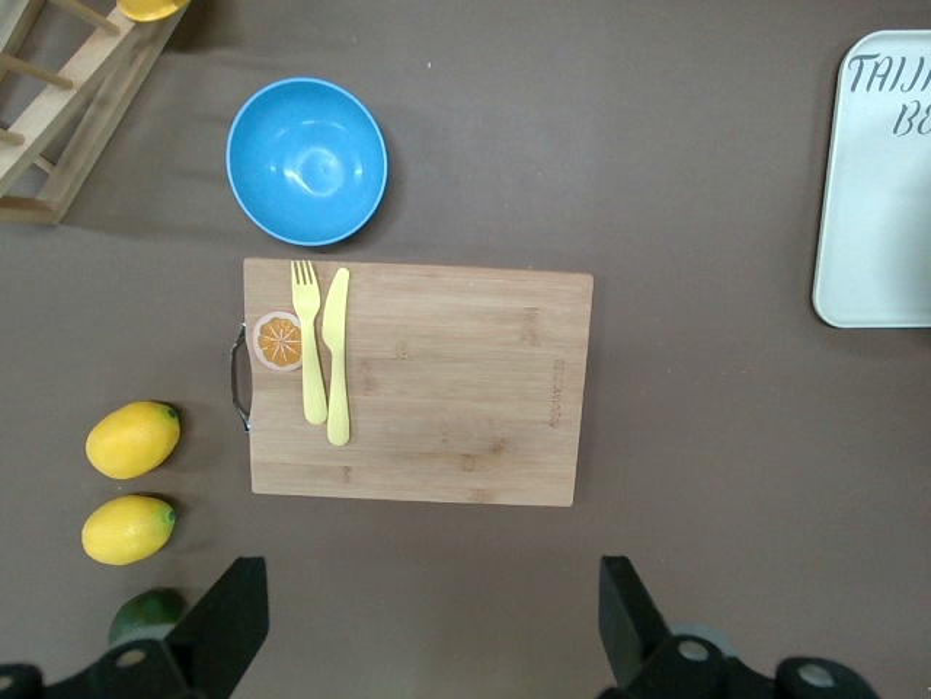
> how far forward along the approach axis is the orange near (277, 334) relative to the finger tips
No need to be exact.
Something like 38 centimeters.
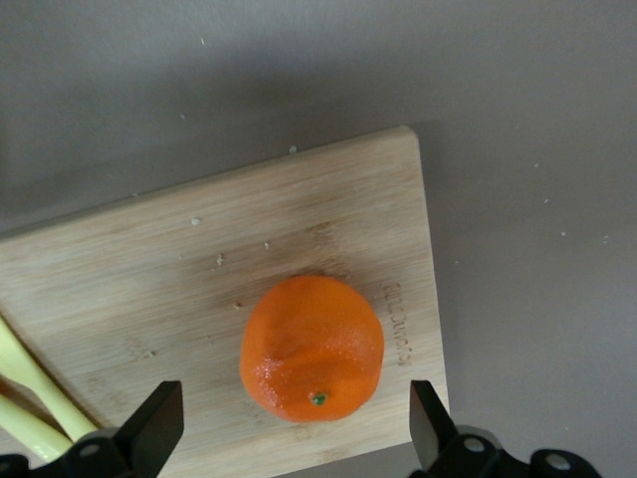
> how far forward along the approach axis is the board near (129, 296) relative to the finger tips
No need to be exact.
Something like 5 centimeters.
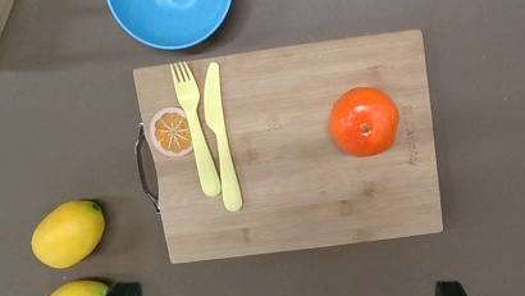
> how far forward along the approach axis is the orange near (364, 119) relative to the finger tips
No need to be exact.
Something like 34 centimeters.
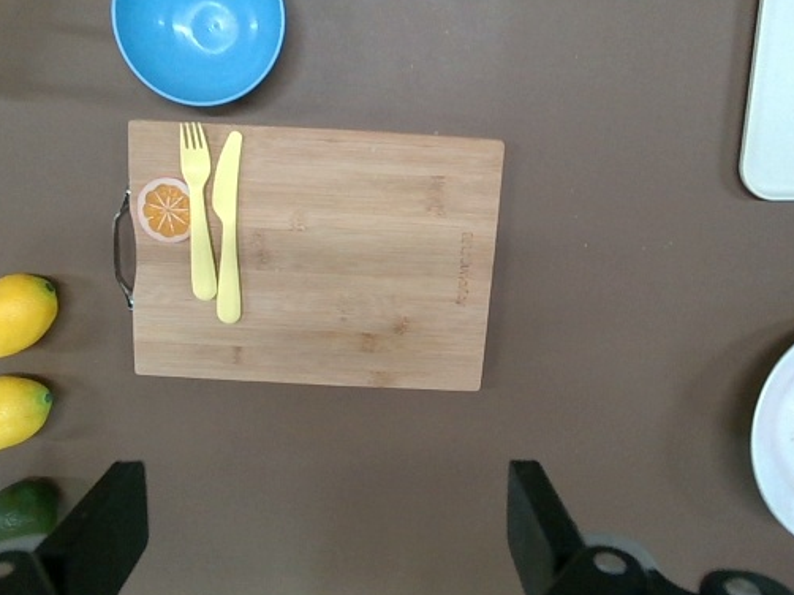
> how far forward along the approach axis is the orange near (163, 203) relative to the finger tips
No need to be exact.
Something like 38 centimeters.
